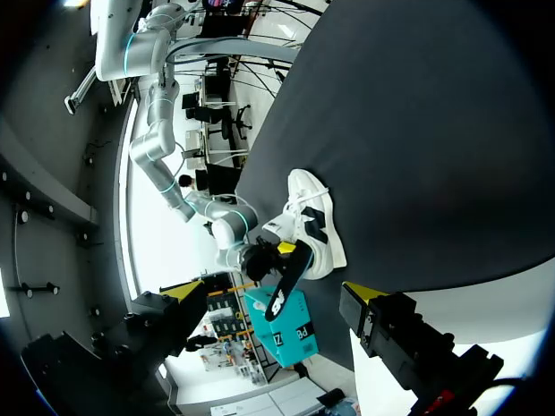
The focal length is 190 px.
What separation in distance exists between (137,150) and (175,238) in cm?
293.6

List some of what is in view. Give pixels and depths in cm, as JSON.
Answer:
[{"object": "shoe", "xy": [316, 227], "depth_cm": 42.5}]

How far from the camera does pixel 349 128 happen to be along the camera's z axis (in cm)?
35.8

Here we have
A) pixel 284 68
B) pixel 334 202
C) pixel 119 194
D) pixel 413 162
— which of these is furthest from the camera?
pixel 119 194

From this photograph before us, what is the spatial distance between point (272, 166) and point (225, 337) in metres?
2.76

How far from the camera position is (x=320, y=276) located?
1.367ft

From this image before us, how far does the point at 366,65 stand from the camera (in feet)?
0.87

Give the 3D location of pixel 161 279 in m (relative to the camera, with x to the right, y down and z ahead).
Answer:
(-2.057, 1.259, 2.727)

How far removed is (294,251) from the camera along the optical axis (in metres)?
0.43

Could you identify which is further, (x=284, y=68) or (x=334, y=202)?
(x=284, y=68)

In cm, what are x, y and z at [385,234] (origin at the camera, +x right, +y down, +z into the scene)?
(20.7, 5.0, 31.8)

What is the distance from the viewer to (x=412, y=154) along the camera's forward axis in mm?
244

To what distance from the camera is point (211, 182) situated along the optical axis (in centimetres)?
229.2

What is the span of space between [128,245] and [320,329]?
3.45m

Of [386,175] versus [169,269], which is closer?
[386,175]

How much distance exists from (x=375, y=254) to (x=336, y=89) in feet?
1.23

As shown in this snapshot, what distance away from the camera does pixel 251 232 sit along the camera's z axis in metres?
1.15

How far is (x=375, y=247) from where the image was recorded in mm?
344
